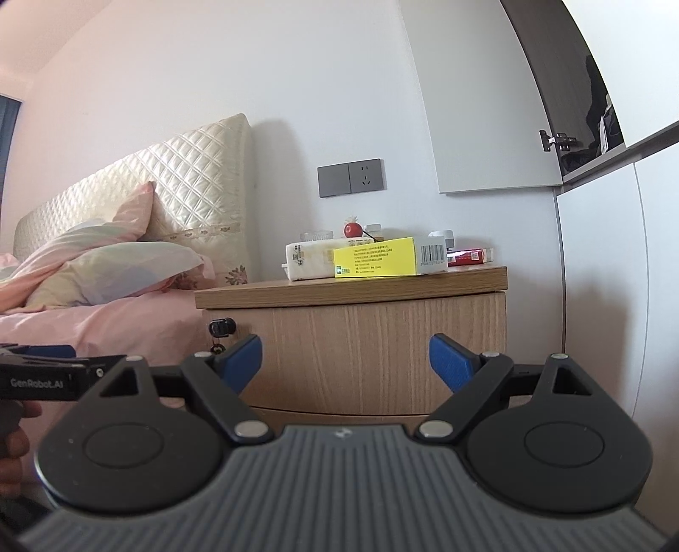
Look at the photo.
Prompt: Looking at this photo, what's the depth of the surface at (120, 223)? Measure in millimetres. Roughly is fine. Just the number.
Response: 667

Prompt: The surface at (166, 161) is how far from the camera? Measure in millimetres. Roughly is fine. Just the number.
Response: 794

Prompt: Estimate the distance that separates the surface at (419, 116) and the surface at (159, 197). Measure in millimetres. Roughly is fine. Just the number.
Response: 764

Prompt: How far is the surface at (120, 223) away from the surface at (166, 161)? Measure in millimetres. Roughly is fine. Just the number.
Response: 241

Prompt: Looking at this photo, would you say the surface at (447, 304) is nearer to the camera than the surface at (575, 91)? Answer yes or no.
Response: yes

